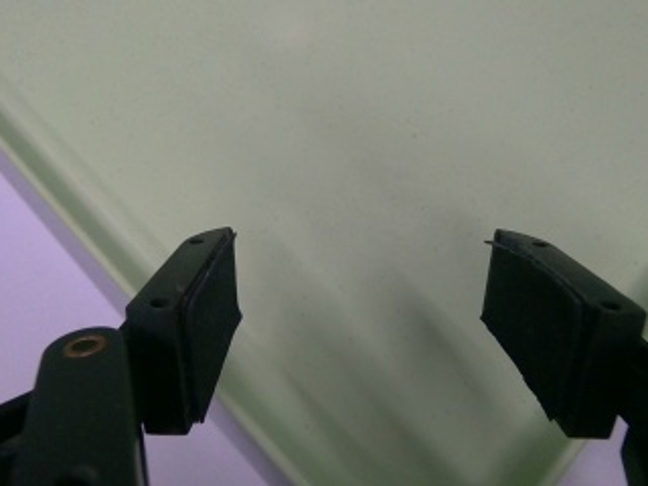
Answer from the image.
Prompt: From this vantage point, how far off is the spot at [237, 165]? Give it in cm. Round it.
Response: About 15cm.

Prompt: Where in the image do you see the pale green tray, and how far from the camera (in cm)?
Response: [401, 122], 15cm

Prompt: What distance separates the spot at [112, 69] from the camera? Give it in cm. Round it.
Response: The depth is 16cm.

